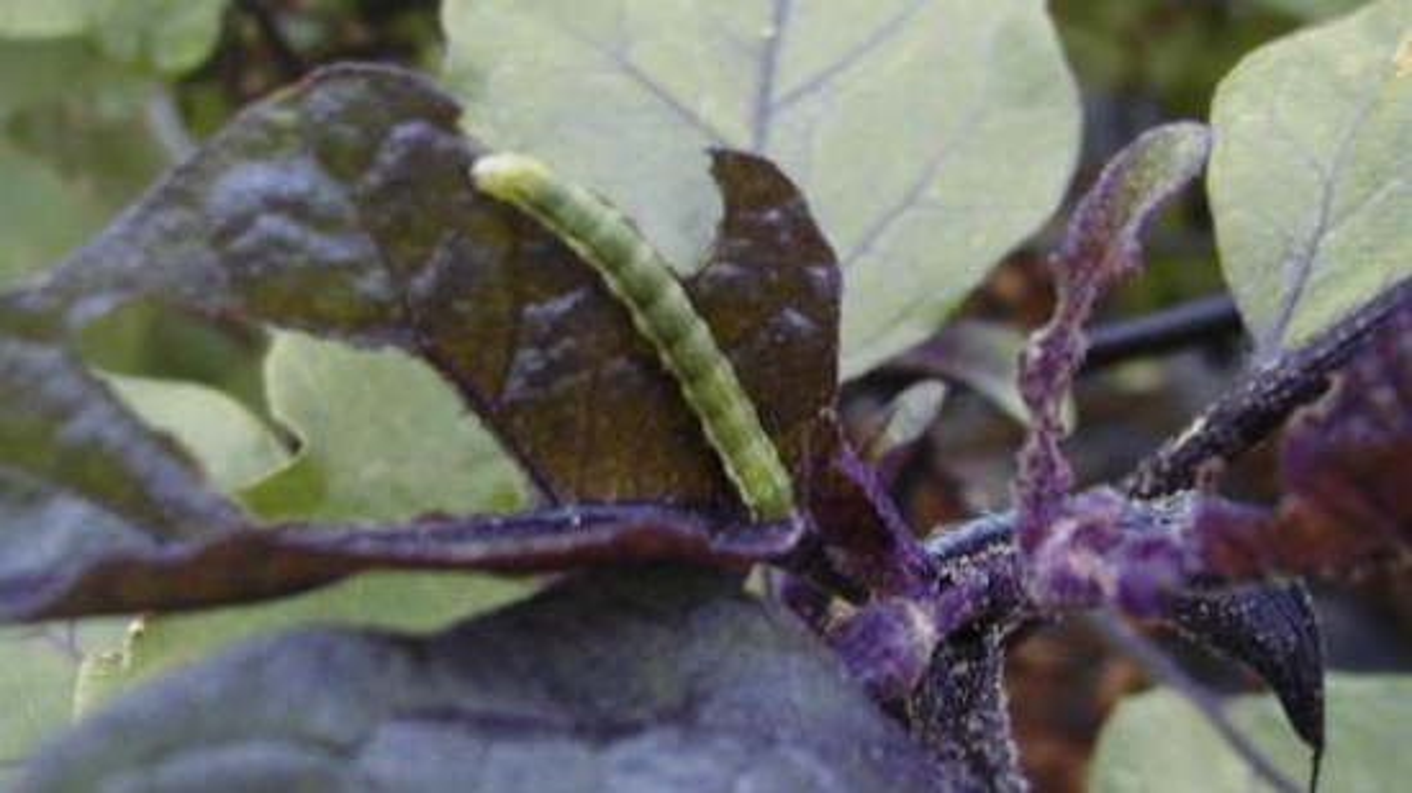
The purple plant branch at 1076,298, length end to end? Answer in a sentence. I make the purple plant branch at 1076,298 about 2.7 centimetres.
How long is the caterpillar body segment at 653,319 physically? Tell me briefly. around 2.7 centimetres
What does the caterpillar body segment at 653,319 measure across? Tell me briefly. roughly 0.4 centimetres
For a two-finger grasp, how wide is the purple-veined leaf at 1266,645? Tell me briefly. Probably around 0.6 centimetres.
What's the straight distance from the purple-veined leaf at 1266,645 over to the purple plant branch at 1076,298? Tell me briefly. Roughly 2.8 centimetres.
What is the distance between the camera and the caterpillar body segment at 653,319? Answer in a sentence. That's 19.9 centimetres.
